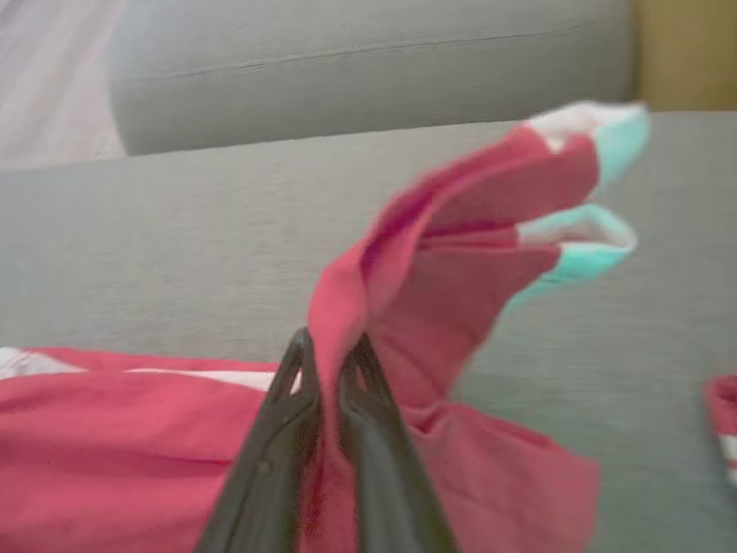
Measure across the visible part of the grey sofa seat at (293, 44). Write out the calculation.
True span ≈ 53.5 cm
Edge pixels: (108, 62), (630, 13)
Span in the image = √((630 - 108)² + (62 - 13)²) = 524 px
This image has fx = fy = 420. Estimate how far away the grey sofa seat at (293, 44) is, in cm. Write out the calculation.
Depth = focal length · true span / span in the image = 420 · 53.5 / 524 = 42.9 cm
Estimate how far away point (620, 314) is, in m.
0.192
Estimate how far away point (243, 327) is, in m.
0.225
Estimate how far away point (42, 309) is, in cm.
26.3
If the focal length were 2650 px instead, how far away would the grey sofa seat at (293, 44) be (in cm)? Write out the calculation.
Depth = focal length · true span / span in the image = 2650 · 53.5 / 524 = 270.6 cm
